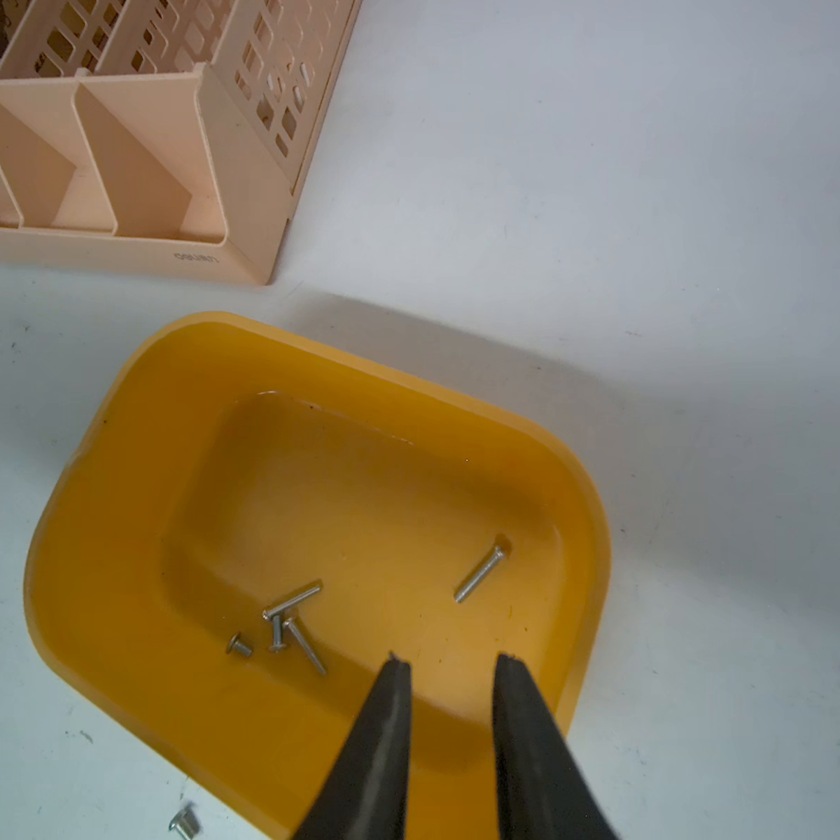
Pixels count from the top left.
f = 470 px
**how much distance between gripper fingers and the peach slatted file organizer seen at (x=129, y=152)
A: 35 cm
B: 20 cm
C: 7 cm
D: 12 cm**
A

